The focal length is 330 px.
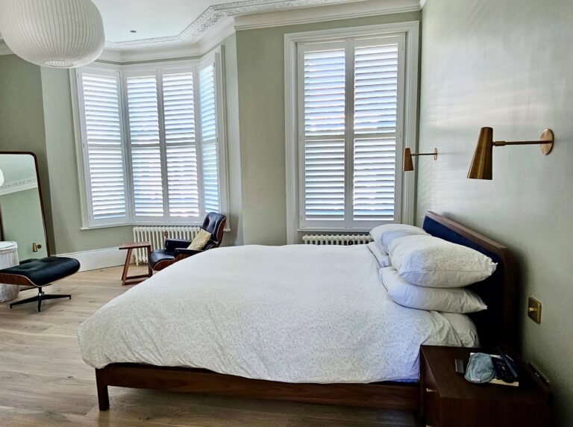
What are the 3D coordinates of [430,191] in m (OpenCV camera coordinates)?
(1.37, -0.21, 3.18)

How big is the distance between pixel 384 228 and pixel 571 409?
1.77 metres

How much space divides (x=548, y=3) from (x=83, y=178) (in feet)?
17.1

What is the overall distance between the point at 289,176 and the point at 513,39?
104 inches

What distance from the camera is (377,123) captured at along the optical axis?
3.77 m

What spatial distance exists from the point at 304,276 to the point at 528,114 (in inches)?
60.2

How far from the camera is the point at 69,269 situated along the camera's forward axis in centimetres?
383

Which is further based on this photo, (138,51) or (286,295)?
(138,51)

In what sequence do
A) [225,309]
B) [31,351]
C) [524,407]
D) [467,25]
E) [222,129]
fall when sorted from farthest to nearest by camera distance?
[222,129], [31,351], [467,25], [225,309], [524,407]

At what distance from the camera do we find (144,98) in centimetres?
488

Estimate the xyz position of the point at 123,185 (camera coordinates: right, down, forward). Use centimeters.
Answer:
(-246, -42, 503)

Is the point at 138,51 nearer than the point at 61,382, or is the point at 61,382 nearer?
the point at 61,382

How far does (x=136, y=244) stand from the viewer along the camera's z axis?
446 centimetres

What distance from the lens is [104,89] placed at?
4.79m

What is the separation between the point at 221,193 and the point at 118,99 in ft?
7.14

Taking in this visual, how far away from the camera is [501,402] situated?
1208mm

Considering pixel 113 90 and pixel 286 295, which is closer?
pixel 286 295

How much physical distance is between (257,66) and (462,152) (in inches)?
103

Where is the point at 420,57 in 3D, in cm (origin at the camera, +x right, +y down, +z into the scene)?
(144, -168, 357)

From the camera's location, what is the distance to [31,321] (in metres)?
3.32

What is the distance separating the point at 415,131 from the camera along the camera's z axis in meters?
3.68

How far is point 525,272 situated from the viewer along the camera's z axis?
149cm

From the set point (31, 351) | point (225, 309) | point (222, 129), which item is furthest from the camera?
point (222, 129)
